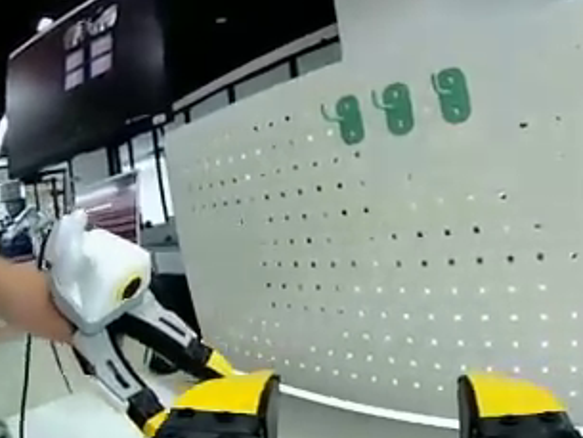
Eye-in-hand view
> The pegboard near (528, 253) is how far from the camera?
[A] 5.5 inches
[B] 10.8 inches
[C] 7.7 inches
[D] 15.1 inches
B
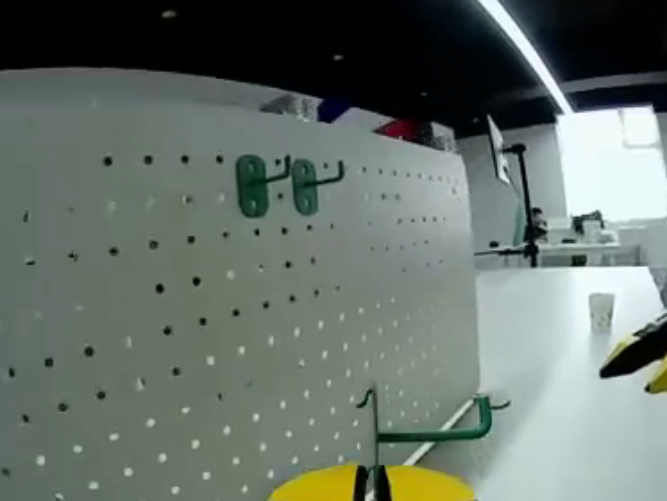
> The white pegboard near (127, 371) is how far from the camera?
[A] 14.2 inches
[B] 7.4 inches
B
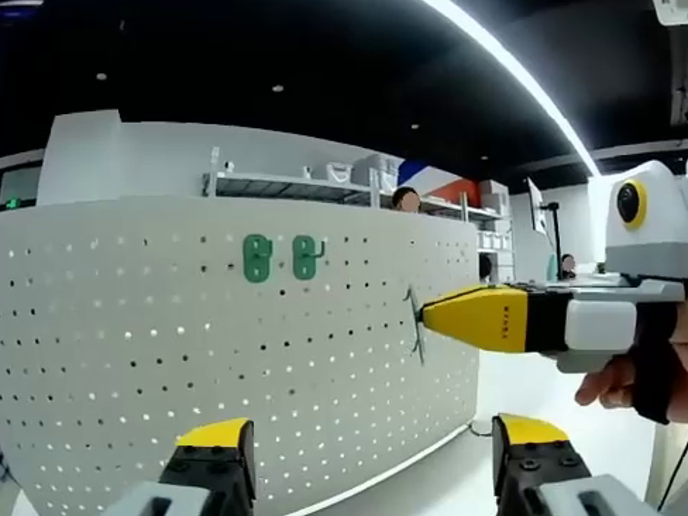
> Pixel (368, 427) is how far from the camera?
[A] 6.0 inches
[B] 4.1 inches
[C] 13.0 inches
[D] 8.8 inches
C
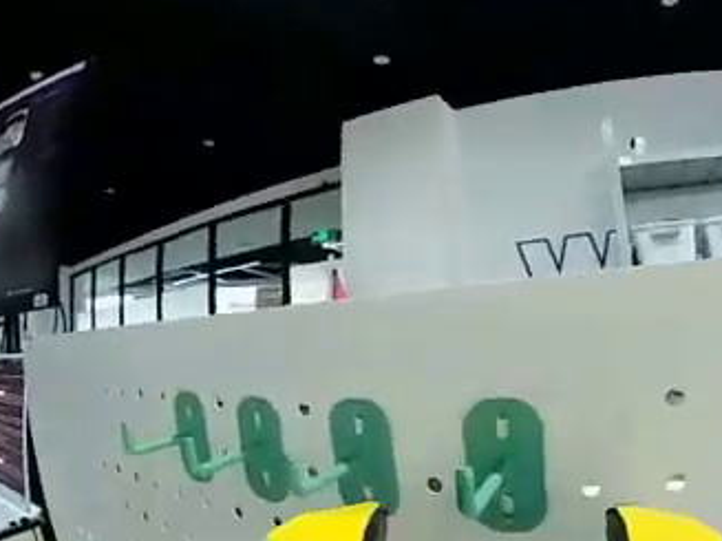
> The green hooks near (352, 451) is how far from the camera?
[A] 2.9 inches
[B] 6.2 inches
B
